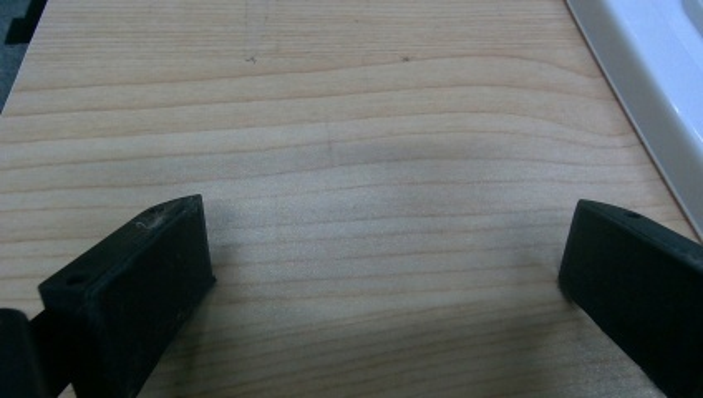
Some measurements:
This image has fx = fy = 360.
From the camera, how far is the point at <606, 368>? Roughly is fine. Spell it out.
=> Nine centimetres
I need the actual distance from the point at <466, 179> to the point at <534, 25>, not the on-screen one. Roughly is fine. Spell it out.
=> Seven centimetres
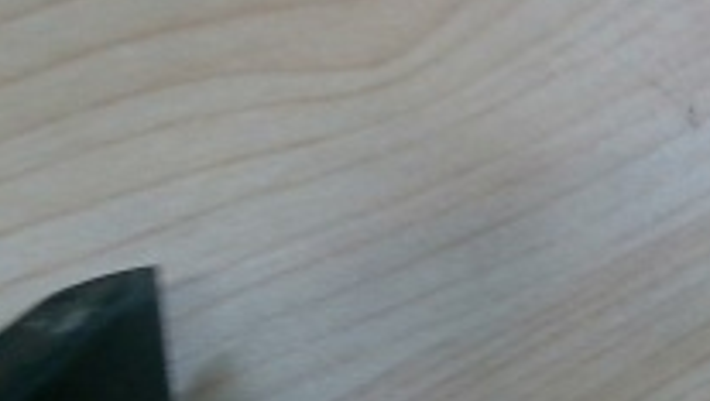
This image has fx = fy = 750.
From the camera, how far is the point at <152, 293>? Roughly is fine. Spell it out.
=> Nine centimetres
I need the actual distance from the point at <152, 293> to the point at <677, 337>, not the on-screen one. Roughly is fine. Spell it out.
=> Seven centimetres
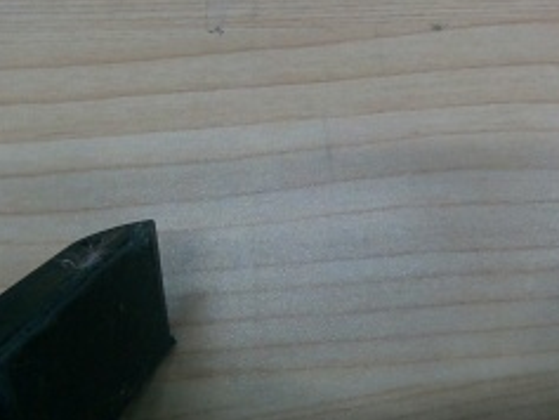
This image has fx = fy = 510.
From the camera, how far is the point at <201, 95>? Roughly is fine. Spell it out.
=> Thirteen centimetres
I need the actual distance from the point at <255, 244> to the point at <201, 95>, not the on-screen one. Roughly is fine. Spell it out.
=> Four centimetres
